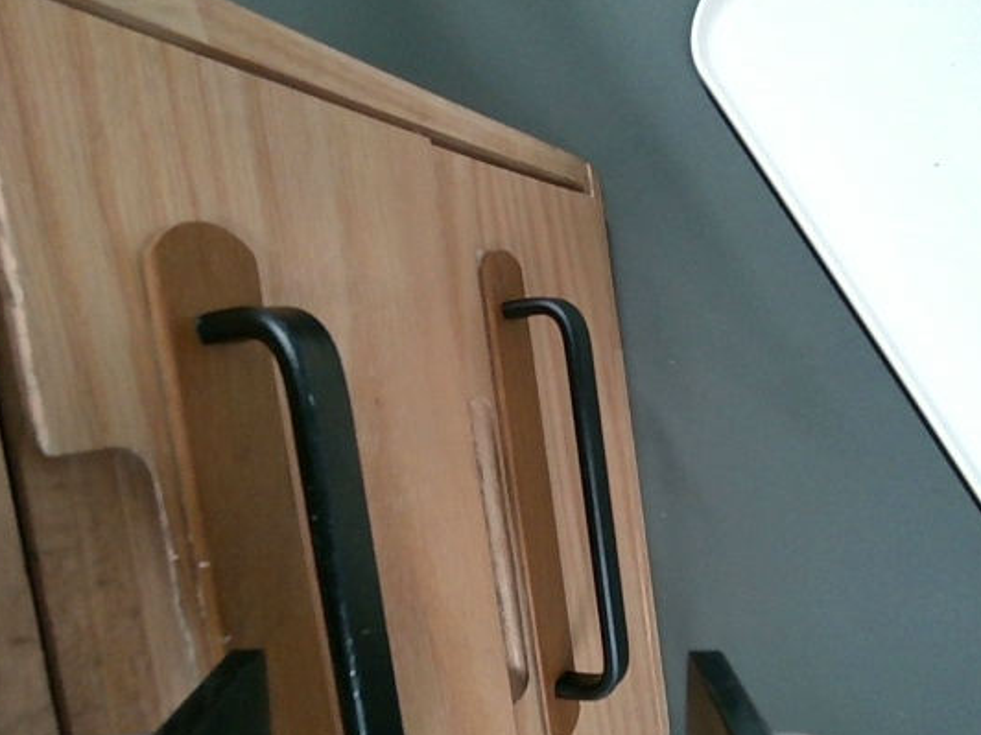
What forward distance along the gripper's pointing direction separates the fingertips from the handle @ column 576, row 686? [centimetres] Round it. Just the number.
14
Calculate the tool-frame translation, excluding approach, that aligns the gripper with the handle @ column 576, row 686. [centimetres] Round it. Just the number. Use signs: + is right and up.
(+4, -8)
